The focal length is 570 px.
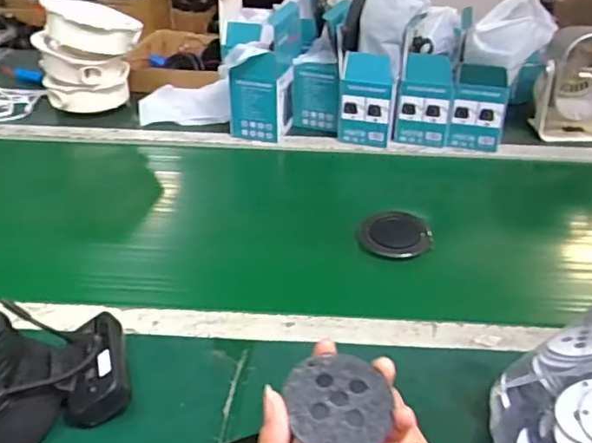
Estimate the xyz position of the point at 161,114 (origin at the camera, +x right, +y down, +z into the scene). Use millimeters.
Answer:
(-237, -190, 1016)

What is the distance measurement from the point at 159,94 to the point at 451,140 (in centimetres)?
52.0

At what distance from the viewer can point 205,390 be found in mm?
533

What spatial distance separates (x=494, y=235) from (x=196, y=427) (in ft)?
1.967

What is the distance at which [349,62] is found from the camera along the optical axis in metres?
0.897

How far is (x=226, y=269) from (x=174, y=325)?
2.052 ft

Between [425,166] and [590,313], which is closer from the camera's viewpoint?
[590,313]

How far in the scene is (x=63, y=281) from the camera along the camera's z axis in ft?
4.135

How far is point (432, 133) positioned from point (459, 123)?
0.151 ft

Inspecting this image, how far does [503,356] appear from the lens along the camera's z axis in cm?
55.3

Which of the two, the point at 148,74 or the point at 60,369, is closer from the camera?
the point at 60,369

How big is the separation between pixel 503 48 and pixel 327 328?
51.9 cm

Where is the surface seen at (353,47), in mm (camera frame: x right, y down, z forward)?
(93, -280, 910)

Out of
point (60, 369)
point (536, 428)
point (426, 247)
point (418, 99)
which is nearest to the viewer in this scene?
point (536, 428)

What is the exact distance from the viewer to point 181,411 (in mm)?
513

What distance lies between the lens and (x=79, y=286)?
126.8cm

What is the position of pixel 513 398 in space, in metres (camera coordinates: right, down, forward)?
(0.185, 0.151, 0.487)

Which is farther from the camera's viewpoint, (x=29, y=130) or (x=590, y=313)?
(x=29, y=130)

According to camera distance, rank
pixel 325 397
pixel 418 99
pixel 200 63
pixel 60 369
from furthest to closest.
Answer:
pixel 200 63
pixel 418 99
pixel 60 369
pixel 325 397

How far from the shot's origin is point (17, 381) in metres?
0.480

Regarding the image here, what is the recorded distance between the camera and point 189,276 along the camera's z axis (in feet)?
4.138

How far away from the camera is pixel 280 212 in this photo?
3.593ft
